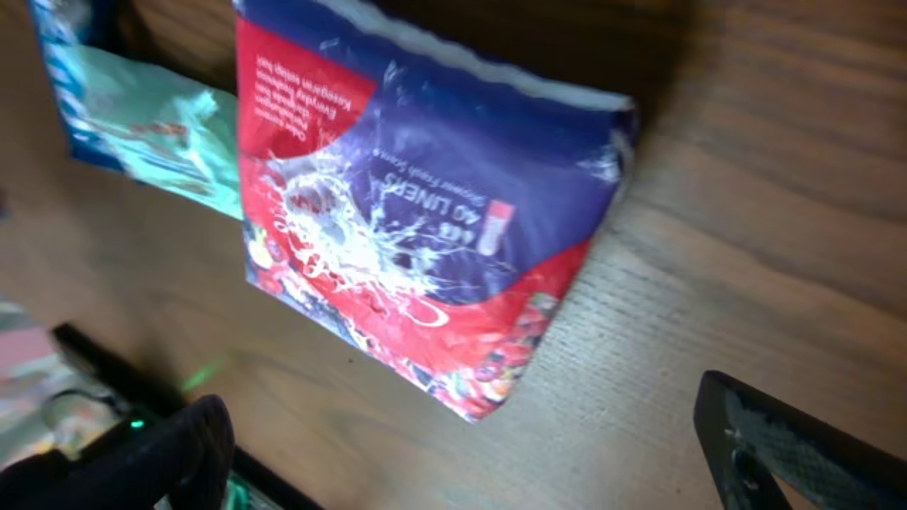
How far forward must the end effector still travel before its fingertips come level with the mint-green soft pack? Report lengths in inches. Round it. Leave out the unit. 6
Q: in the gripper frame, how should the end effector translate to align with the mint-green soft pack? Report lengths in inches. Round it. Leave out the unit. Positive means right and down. -6, -2
